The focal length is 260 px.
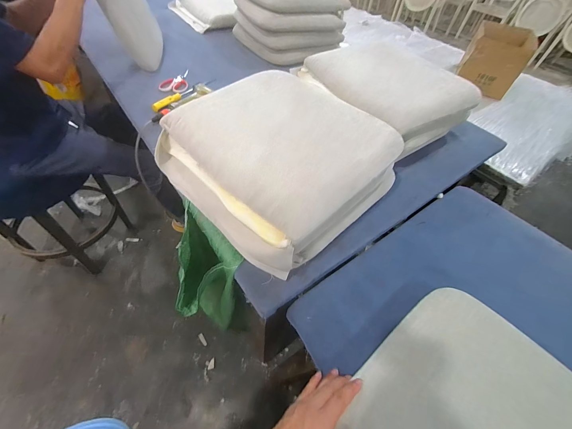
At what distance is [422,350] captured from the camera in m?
0.462

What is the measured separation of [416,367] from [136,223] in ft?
4.843

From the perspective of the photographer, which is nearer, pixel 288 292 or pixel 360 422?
pixel 360 422

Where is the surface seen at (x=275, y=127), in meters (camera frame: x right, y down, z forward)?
(-0.022, -0.189, 0.570)

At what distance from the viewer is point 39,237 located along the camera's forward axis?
132.3 centimetres

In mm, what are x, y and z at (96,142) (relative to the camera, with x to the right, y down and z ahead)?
(-701, -267, 975)

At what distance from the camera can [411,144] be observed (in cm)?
71.0

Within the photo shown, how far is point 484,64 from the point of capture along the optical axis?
1367mm

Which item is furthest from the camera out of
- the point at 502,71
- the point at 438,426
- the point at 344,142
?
the point at 502,71

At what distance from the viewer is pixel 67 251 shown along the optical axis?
112.8 centimetres

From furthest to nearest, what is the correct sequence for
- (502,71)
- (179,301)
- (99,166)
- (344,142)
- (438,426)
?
(502,71)
(99,166)
(179,301)
(344,142)
(438,426)

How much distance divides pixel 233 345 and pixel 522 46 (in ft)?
6.818

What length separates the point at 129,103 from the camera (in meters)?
0.902

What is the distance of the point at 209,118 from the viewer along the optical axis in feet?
1.863

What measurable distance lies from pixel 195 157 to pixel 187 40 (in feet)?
3.276

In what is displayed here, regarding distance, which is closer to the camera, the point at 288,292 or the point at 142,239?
the point at 288,292

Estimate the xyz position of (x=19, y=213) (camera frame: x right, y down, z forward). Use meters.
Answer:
(-0.959, -0.005, 0.945)

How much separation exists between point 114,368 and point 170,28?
1536 mm

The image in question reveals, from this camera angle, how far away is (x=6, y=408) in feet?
3.064

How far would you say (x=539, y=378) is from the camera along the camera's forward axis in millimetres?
441

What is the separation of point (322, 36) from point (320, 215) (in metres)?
1.025

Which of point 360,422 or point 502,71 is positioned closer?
point 360,422

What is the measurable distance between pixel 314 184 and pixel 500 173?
3.377 ft
